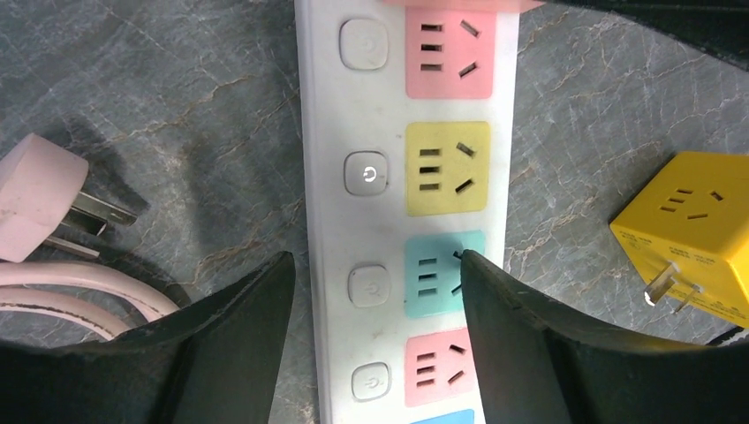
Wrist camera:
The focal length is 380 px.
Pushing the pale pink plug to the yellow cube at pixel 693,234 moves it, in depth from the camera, farther
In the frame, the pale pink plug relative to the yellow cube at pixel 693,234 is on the left.
